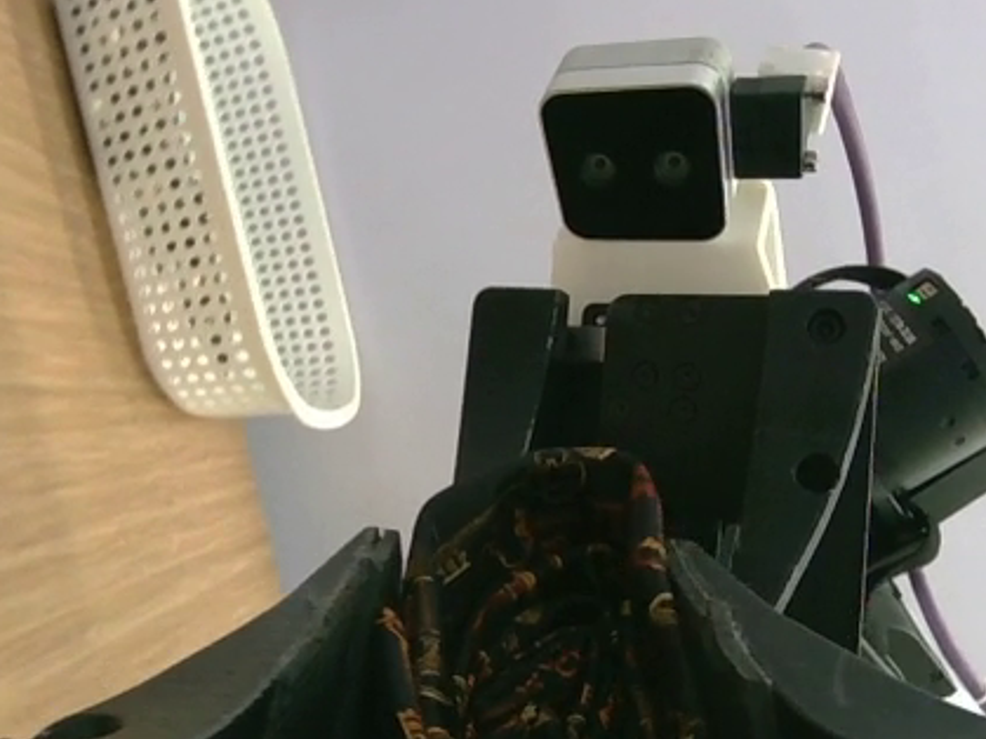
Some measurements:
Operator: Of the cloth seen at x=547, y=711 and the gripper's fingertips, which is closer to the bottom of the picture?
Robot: the cloth seen at x=547, y=711
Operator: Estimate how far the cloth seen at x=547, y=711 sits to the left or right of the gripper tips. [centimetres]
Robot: right 0.3 centimeters
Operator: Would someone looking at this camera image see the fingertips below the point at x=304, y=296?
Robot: yes
